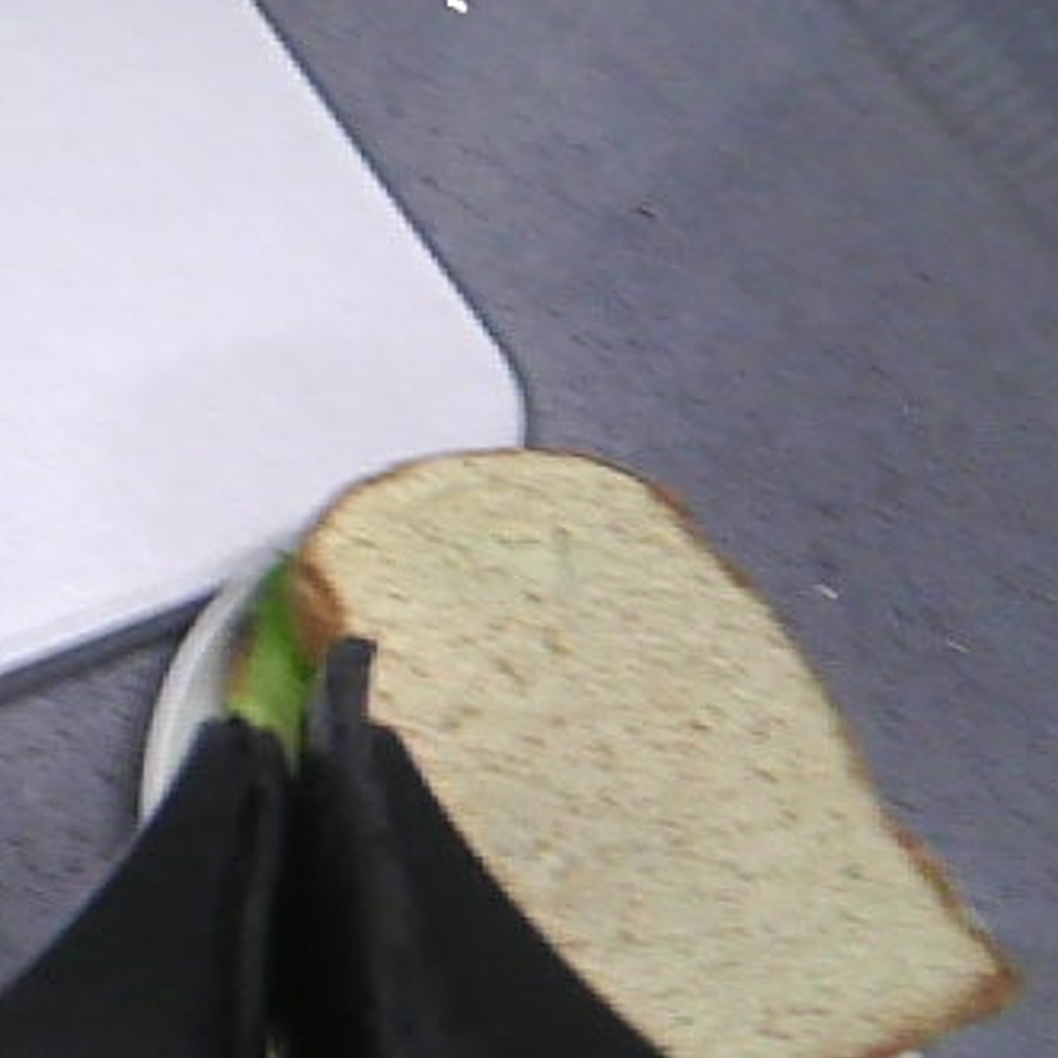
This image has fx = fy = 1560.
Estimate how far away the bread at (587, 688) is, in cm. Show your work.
True span ≈ 14.5 cm
Opposite edges: (405, 468), (890, 1054)
Span in the image = √((890 - 405)² + (1054 - 468)²) = 761 px
Distance from the camera = focal length · true span / span in the image = 1560 · 14.5 / 761 = 29.7 cm
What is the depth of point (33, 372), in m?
0.37
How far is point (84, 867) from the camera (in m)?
0.32
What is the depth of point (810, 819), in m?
0.32
